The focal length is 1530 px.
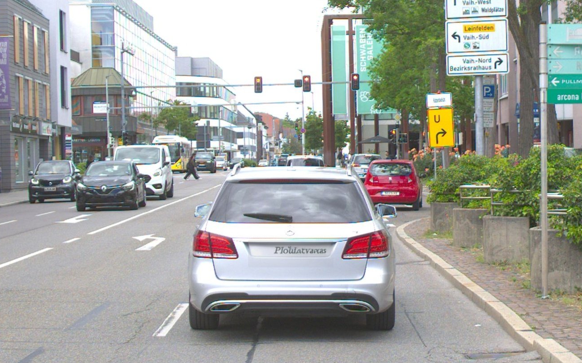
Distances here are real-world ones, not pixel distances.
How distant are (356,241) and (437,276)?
7850 mm

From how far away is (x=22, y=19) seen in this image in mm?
71245

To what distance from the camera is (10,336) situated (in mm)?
13238

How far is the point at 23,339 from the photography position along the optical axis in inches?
520

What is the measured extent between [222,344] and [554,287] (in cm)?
452

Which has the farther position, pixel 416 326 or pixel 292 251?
pixel 416 326

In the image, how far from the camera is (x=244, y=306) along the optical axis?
1243cm

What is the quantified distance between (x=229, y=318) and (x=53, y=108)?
6758cm

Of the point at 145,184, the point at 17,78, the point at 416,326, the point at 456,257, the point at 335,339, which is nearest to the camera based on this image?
the point at 335,339

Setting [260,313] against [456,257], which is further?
[456,257]

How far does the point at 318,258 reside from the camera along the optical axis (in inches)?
492

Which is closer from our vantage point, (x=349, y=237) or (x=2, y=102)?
(x=349, y=237)

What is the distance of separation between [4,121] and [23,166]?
8.08 m

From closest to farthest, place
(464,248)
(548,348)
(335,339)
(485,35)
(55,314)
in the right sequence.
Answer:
(548,348), (335,339), (55,314), (464,248), (485,35)

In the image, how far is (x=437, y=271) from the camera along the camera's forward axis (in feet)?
67.3

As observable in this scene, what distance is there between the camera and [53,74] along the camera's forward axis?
3110 inches

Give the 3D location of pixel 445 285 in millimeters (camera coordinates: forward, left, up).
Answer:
(18641, -1888, -1270)

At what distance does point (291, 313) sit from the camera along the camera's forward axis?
493 inches

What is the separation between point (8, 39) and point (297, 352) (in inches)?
2230

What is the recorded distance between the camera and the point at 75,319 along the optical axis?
48.0 ft

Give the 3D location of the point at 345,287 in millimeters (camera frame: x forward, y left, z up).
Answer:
(12492, -448, -863)

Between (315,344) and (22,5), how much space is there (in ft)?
199

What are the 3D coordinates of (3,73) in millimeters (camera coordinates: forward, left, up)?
(71208, 13279, 4961)
